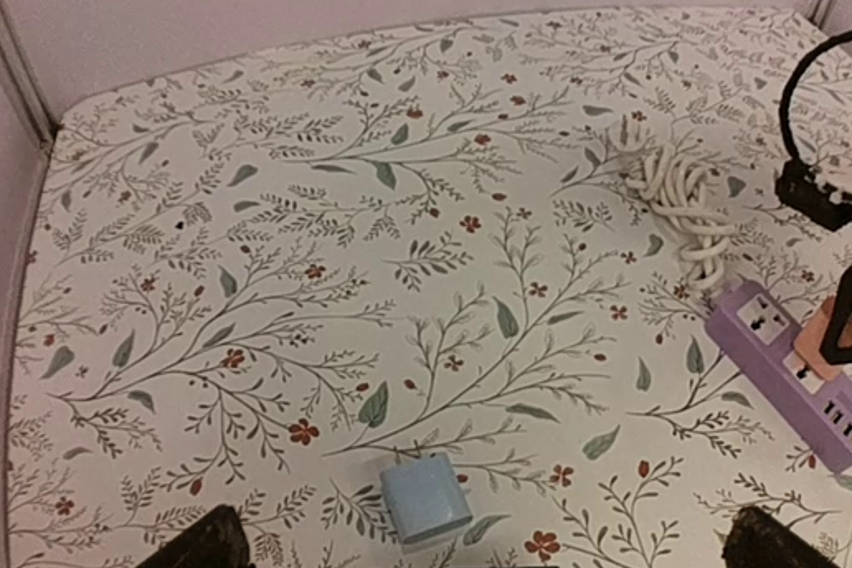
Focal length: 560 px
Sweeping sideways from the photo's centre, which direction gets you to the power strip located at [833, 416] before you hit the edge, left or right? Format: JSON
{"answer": "right"}
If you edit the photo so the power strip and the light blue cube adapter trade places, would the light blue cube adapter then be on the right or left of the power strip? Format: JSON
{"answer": "right"}
